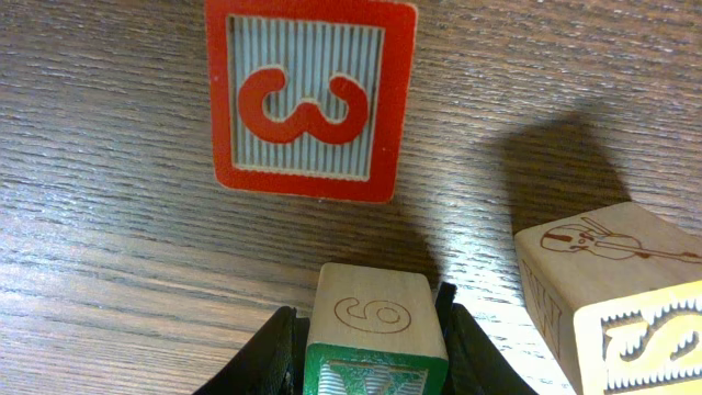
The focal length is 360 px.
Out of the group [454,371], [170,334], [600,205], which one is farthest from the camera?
[170,334]

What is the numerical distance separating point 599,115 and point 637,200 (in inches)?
1.03

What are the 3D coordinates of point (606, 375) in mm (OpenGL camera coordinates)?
(53, -37, -72)

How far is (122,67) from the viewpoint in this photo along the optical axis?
0.08 meters

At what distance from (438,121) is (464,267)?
4.2 centimetres

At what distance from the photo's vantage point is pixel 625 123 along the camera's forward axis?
0.273 ft

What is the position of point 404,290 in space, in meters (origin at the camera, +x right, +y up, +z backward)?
(0.014, -0.024, -0.091)

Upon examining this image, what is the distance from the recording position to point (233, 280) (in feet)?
0.34

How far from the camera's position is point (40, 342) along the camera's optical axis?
11.8 cm

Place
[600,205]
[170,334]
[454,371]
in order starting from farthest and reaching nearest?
[170,334] → [600,205] → [454,371]

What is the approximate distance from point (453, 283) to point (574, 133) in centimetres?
5.0

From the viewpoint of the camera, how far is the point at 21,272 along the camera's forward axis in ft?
0.35

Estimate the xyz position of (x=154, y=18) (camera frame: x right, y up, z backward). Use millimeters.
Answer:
(-43, 40, -79)

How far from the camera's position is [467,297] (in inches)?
4.07

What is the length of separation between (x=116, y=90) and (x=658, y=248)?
125 mm

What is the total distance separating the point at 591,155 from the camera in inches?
3.40

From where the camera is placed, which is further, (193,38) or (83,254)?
(83,254)

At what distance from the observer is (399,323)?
0.263 ft

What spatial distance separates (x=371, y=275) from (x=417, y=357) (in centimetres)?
2.7

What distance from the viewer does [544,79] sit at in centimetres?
8.0

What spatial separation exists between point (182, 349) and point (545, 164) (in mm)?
122

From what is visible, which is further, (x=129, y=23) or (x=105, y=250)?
(x=105, y=250)

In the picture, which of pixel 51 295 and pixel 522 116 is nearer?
pixel 522 116
